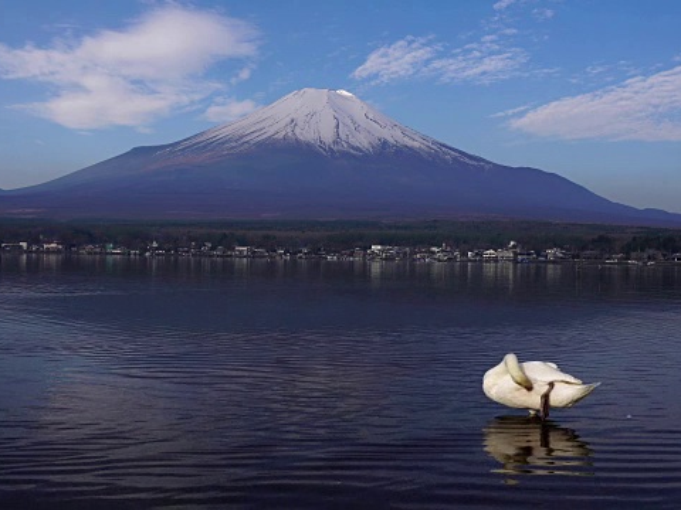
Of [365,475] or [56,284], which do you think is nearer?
[365,475]

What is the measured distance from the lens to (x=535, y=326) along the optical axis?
26.0 m

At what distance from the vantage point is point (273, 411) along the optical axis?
12.4 m

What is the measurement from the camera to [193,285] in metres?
44.3

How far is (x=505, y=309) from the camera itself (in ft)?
106

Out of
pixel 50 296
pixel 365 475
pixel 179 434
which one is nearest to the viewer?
pixel 365 475

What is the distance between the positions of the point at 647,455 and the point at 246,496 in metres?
4.78

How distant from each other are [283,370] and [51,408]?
4984 mm

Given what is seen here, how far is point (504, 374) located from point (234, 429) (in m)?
3.67

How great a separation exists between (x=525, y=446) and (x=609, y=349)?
35.6 feet

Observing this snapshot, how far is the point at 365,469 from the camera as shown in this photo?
30.7 ft

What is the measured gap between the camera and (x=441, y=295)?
3945 centimetres

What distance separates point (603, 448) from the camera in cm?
1045

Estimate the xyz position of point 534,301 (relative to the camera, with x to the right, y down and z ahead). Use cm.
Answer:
(809, 193, 3702)

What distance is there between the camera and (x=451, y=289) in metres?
44.0

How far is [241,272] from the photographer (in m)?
60.8

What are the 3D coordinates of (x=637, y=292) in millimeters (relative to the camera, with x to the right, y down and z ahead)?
(14770, 1871, 44163)

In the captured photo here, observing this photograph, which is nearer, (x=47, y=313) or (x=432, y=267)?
(x=47, y=313)

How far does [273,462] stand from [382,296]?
28.7 meters

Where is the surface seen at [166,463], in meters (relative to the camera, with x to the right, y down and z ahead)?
(-1.86, 2.24, 9.41)

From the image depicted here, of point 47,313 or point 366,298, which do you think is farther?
point 366,298

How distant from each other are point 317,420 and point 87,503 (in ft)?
14.0

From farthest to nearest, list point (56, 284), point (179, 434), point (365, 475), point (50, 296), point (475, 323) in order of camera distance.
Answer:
point (56, 284) → point (50, 296) → point (475, 323) → point (179, 434) → point (365, 475)
